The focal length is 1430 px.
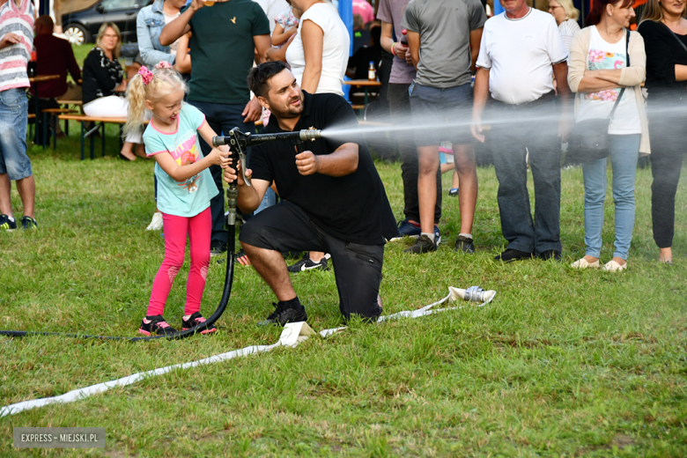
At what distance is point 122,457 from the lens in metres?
5.81

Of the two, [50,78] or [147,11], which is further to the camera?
[50,78]

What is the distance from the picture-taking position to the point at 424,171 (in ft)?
42.0

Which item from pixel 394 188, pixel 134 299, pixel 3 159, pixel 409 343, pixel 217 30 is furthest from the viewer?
pixel 394 188

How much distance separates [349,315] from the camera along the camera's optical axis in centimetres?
884

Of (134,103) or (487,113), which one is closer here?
(134,103)

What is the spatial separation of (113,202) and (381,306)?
8.60 meters

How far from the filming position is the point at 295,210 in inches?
358

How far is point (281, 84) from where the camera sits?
827 cm

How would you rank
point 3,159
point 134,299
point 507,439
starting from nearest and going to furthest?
point 507,439, point 134,299, point 3,159

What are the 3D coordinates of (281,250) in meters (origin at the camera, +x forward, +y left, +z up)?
(8.90, 0.39, -0.13)

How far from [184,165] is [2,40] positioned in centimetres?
567

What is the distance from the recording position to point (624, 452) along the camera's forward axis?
568 cm

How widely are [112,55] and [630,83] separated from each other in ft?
48.3

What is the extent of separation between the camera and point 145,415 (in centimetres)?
645

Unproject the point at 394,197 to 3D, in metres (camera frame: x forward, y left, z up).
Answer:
(17.14, -0.61, 0.37)

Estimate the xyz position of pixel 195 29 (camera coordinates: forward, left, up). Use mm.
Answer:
(12086, 1254, 1686)

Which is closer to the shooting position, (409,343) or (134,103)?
(409,343)

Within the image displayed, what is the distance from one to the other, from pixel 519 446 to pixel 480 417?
457 millimetres

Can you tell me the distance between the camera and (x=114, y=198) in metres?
17.8

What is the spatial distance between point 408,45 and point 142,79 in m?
5.17

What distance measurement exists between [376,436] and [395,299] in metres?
3.94

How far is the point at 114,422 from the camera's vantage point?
20.7 ft
